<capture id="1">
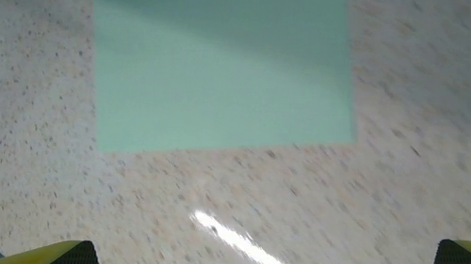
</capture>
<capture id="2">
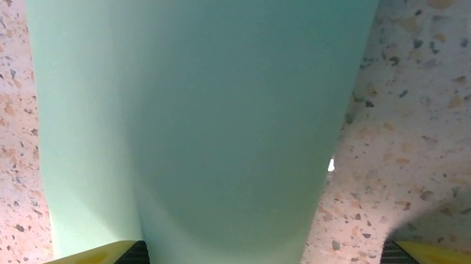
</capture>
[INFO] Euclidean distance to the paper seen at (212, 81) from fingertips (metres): 0.05
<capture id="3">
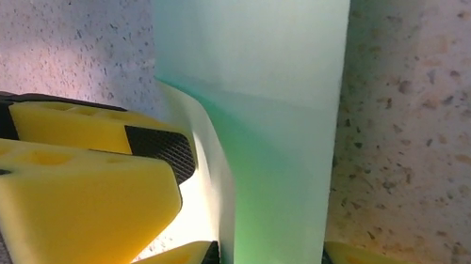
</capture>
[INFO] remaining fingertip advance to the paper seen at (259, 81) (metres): 0.03
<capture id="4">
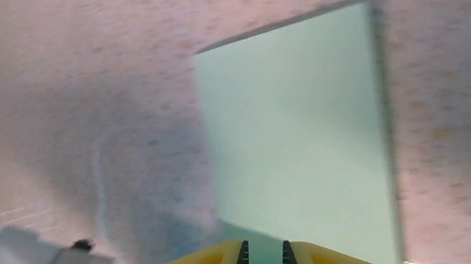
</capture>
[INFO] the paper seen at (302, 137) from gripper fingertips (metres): 0.06
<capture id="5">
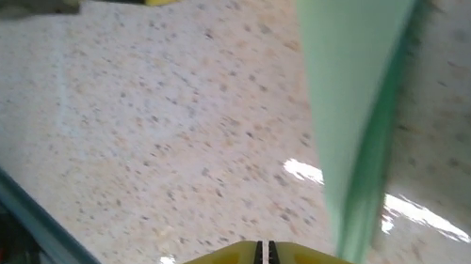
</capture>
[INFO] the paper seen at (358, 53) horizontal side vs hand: right
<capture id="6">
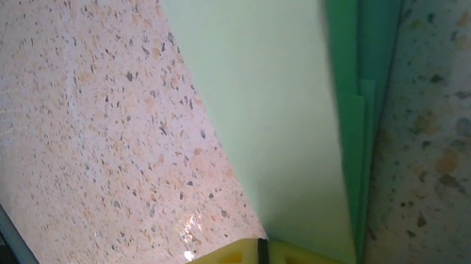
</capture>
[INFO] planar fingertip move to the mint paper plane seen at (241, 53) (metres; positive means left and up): (0.00, 0.05)
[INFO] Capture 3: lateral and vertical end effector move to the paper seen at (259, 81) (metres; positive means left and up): (0.00, 0.04)
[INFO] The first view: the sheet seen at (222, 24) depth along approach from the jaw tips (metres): 0.17
